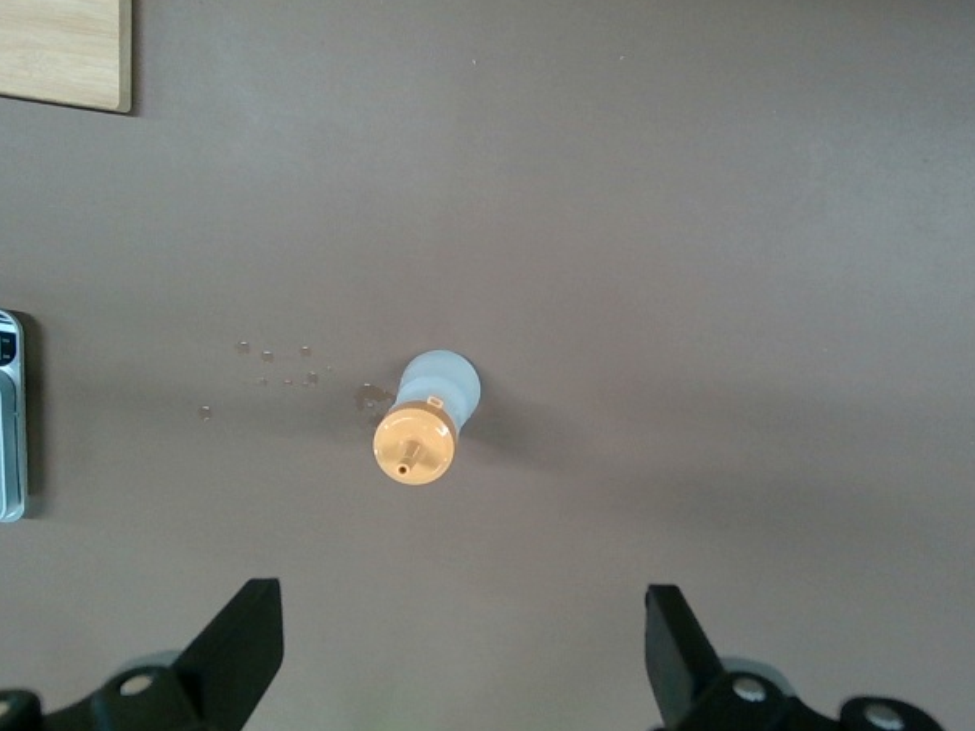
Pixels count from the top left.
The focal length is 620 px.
Operator: Determine if the end effector, advanced 430 mm along its pointing direction, would still be short of the small translucent whitish squeeze bottle.
Robot: nope
Operator: lateral delta fingertips to the small translucent whitish squeeze bottle
Roughly is fine.
Robot: left by 39 mm
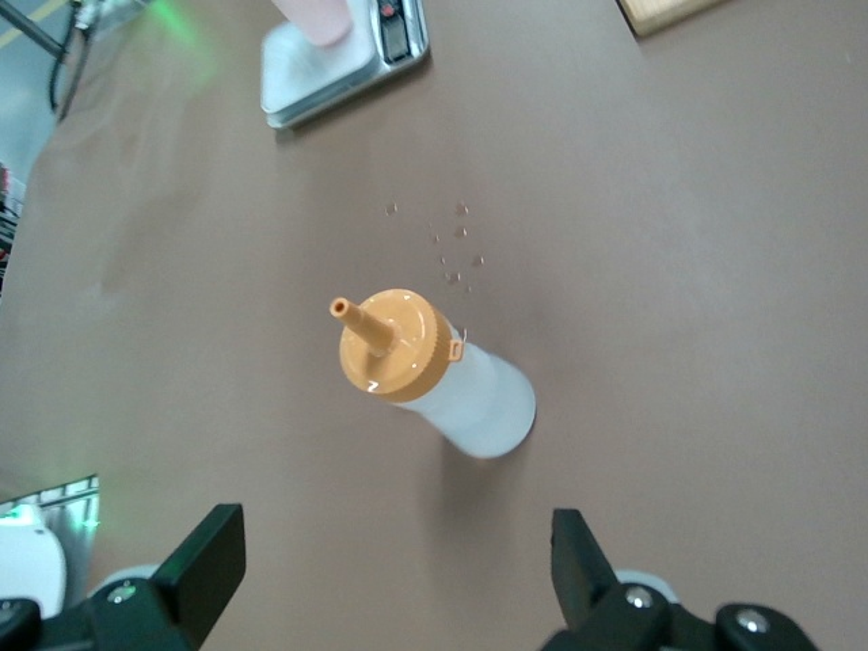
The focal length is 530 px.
Operator: Determine if the end effector, advanced 140 mm along its pointing direction, would still be short of the small translucent whitish squeeze bottle at (404,356).
Robot: nope
Operator: lateral delta fingertips to the nozzle
Roughly is fine.
Robot: left by 17 mm
